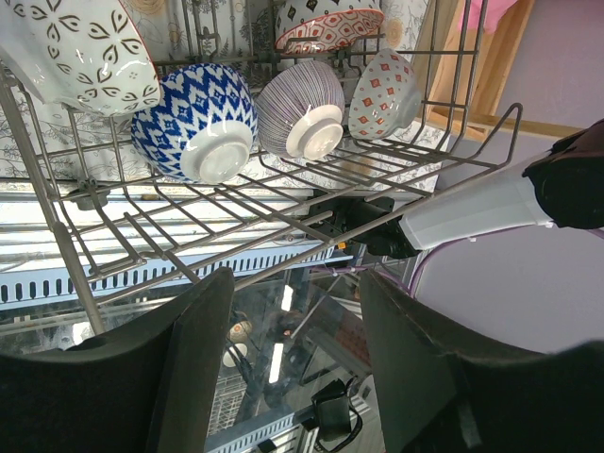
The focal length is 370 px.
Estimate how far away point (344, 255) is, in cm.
66.6
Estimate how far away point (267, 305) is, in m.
0.58
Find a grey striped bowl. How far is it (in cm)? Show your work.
Location: (305, 87)
Endpoints: (259, 138), (335, 75)
Span in pixels = sqrt((335 - 259)^2 + (138 - 75)^2) = 99 px
Real span: about 9.9 cm
Depth = focal length * real span / span in pixels = 370 * 9.9 / 99 = 37.0 cm
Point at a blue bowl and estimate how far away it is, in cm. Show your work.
Location: (195, 137)
Endpoints: (163, 174), (240, 75)
Span in pixels = sqrt((240 - 163)^2 + (174 - 75)^2) = 125 px
Real span: about 10.7 cm
Depth = focal length * real span / span in pixels = 370 * 10.7 / 125 = 31.7 cm
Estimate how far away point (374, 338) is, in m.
0.13
